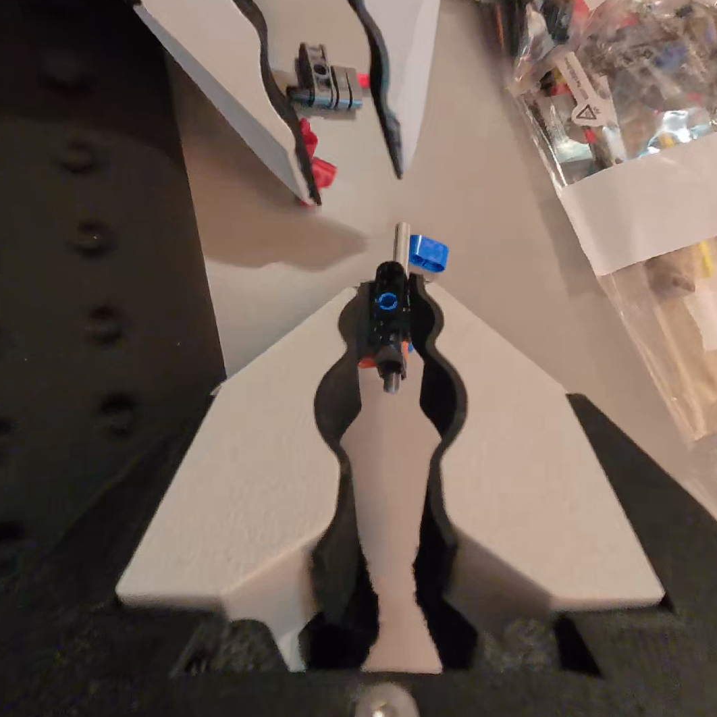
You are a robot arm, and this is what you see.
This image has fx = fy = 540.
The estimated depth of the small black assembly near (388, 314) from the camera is 13.3 centimetres.
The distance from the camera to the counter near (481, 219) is 20.4 centimetres.
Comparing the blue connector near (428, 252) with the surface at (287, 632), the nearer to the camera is the surface at (287, 632).
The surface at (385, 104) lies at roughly 14.0 centimetres from the camera.
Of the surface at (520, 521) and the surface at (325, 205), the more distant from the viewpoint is the surface at (325, 205).
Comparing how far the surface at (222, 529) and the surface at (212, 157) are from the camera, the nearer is the surface at (222, 529).
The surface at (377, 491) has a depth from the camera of 16.5 centimetres.
